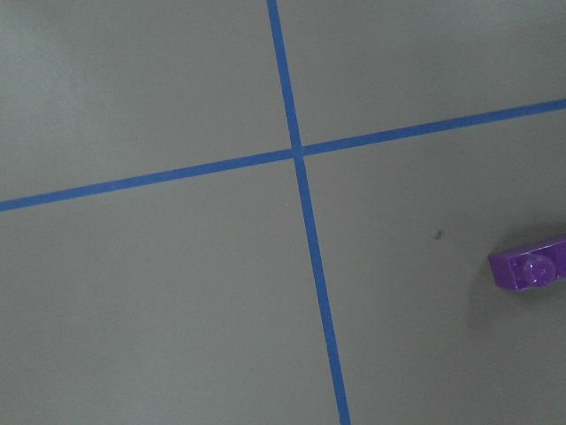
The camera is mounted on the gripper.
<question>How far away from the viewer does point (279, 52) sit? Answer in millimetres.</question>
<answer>414 millimetres</answer>
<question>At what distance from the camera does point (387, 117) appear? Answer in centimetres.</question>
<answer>40.6 centimetres</answer>
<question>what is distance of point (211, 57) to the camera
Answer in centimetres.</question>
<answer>41.8 centimetres</answer>
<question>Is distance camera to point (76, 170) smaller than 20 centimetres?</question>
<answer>no</answer>
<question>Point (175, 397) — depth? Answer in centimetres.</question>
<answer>40.3 centimetres</answer>
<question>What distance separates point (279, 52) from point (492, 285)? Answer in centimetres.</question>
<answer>30.9 centimetres</answer>
